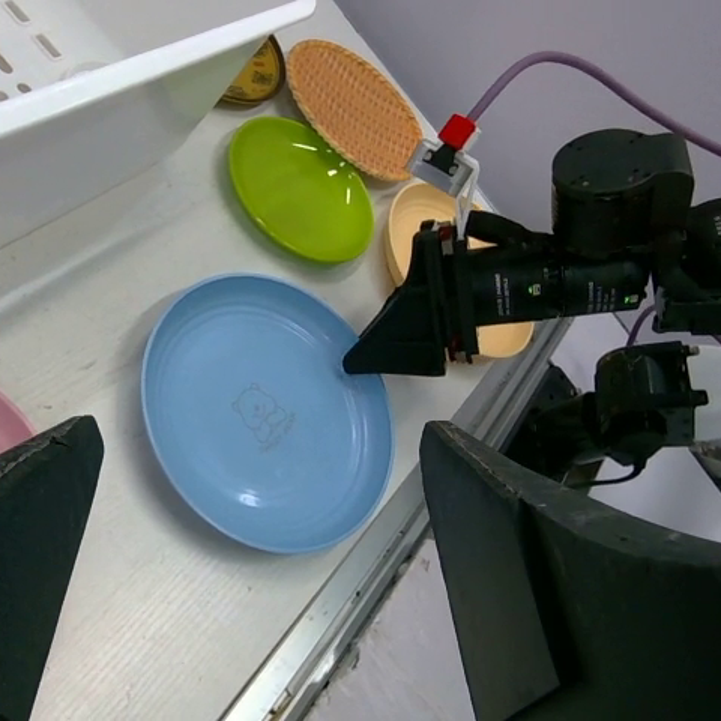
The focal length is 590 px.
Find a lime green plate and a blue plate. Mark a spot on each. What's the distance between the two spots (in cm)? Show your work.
Lime green plate: at (308, 199), depth ~ 53.6 cm
Blue plate: at (275, 442), depth ~ 42.2 cm
Offset across the image ~ 20.8 cm
Depth offset = 53.6 - 42.2 = 11.4 cm
Total distance = sqrt(offset across the image**2 + depth offset**2) = sqrt(20.8**2 + 11.4**2) = 23.7 cm
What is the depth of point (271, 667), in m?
0.361
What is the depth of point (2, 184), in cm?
26.7
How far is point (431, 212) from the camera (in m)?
0.630
